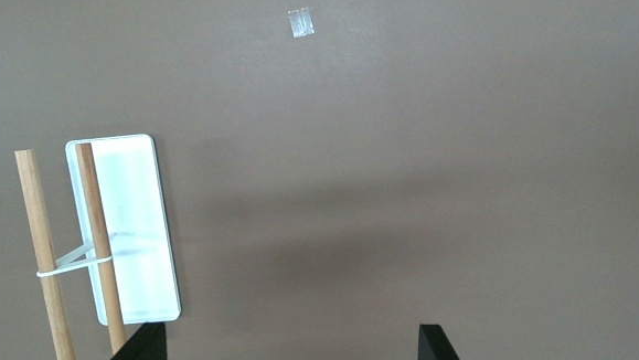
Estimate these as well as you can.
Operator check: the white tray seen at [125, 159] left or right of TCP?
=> Left, as far as I can tell.
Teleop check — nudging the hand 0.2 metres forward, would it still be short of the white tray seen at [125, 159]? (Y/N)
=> Y
